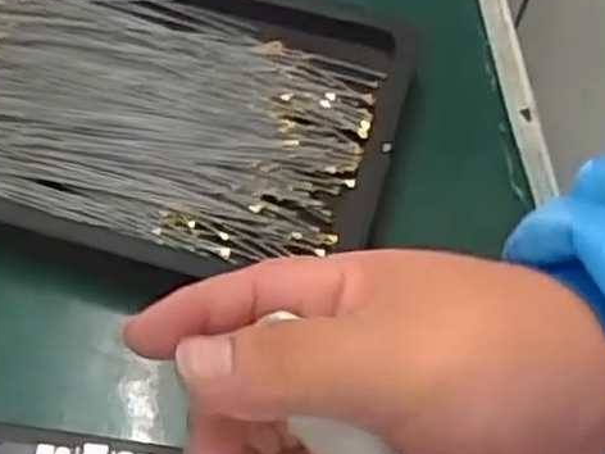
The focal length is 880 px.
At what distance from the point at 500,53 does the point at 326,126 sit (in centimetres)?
10.0

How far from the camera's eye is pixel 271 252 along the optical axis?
1.098ft

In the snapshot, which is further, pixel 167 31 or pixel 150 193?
pixel 167 31

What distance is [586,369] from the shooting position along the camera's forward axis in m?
0.202

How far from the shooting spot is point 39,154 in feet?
1.123

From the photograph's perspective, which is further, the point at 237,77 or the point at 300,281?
the point at 237,77

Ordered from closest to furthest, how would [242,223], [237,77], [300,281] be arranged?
[300,281] → [242,223] → [237,77]

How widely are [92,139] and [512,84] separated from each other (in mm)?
188

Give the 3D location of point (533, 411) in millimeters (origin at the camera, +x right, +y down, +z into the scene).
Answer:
(50, 41, 199)

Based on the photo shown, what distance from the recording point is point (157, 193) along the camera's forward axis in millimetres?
338

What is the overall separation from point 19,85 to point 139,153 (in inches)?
2.36

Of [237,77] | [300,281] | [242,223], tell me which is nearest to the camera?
[300,281]

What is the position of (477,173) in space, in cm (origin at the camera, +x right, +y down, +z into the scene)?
(7.0, -2.1, 38.0)

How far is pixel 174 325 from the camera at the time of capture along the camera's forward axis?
0.721 ft

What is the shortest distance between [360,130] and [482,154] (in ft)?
0.178

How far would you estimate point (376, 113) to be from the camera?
0.378 meters

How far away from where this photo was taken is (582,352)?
0.205 metres

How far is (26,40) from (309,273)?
0.211 meters

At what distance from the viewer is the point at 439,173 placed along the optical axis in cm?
37.4

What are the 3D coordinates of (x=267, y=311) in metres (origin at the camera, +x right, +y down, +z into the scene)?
(-0.009, 0.021, 0.217)

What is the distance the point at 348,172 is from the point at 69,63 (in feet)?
0.404

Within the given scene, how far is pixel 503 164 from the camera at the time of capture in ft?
1.273

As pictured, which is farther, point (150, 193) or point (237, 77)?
point (237, 77)
